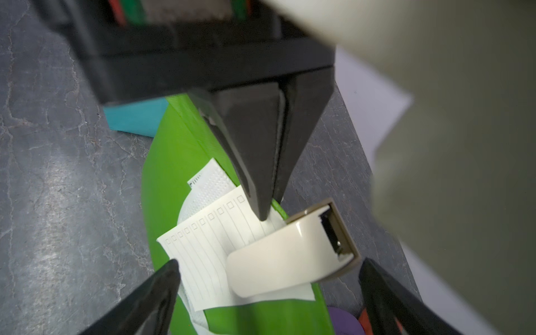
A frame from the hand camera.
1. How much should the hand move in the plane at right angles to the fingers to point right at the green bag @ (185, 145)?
left: 6.0 cm, then up: 3.9 cm
